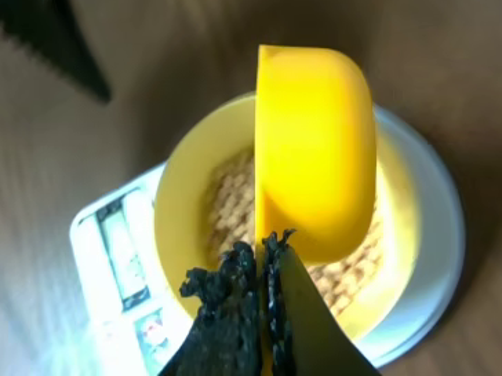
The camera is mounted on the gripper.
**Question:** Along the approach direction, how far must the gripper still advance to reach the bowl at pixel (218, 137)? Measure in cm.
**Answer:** Close to 13 centimeters.

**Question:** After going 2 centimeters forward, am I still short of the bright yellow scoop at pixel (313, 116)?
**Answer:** Yes.

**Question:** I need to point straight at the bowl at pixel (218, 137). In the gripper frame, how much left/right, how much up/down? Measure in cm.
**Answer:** Go 2 centimeters left and 3 centimeters down.

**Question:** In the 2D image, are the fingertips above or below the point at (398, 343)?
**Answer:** The fingertips appear above the point at (398, 343) in the 2D image.

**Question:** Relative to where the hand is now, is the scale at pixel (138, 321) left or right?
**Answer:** Confirmed: left.

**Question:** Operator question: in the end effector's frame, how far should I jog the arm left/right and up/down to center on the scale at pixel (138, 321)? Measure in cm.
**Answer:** Go 6 centimeters left and 14 centimeters down.

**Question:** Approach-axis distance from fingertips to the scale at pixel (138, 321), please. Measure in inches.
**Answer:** 5 inches or so.

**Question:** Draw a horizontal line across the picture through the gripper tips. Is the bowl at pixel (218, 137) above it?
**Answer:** Yes.

